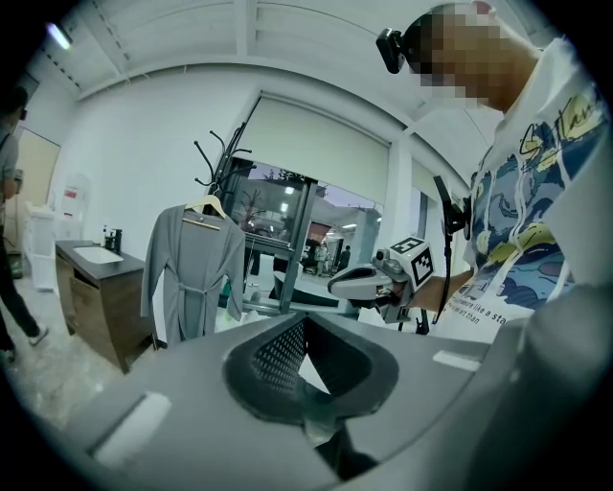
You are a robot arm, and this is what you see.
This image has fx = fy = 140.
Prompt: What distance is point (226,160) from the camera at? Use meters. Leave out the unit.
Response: 0.681

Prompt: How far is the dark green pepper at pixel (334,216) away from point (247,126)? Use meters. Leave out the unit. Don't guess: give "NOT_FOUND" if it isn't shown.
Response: NOT_FOUND

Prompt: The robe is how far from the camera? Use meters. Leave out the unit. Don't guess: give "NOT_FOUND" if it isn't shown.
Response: 0.595

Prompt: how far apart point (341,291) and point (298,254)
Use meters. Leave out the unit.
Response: 1.015

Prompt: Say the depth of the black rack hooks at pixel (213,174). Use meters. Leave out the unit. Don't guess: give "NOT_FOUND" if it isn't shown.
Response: 0.647

